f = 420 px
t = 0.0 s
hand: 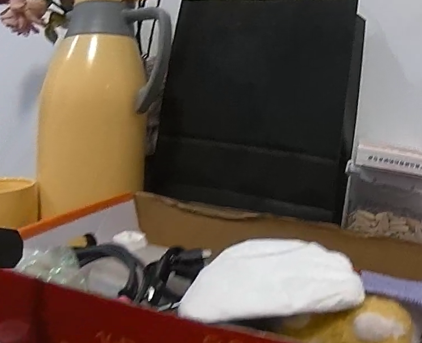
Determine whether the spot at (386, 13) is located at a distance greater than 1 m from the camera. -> no
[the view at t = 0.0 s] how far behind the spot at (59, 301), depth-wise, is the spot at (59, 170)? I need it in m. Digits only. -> 0.252
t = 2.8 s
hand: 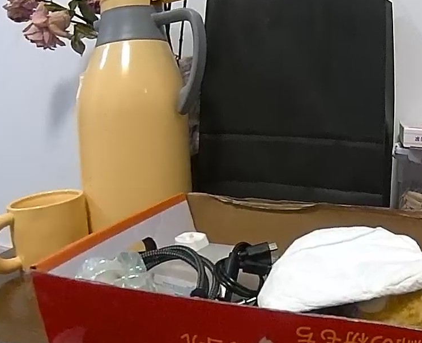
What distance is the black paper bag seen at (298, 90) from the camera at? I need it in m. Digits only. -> 0.514
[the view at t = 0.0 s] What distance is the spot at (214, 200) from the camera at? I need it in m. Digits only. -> 0.550
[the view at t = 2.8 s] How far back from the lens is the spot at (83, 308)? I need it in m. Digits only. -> 0.236
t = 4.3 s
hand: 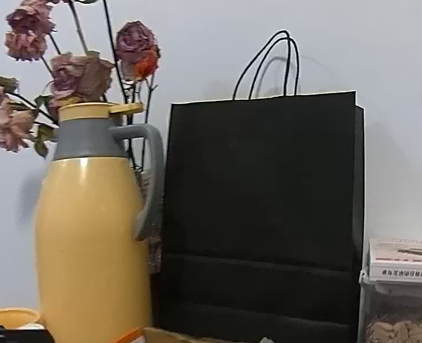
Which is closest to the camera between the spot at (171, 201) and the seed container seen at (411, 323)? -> seed container seen at (411, 323)
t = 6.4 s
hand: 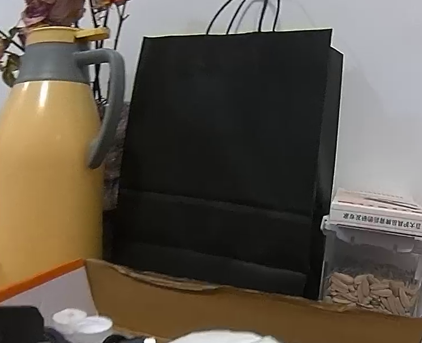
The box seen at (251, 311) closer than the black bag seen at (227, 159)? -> yes
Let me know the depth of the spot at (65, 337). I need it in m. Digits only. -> 0.269
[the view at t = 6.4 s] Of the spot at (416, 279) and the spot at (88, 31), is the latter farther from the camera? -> yes
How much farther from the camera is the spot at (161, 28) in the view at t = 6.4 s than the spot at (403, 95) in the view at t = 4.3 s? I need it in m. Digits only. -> 0.108
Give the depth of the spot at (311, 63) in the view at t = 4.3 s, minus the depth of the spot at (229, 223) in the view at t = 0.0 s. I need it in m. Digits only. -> 0.170
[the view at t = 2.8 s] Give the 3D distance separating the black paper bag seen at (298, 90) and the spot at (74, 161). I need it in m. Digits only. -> 0.539
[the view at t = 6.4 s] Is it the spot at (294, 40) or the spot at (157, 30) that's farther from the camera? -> spot at (157, 30)
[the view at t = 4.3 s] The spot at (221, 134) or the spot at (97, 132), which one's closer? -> spot at (97, 132)
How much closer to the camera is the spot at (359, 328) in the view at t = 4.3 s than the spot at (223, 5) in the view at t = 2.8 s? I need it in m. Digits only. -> 0.114
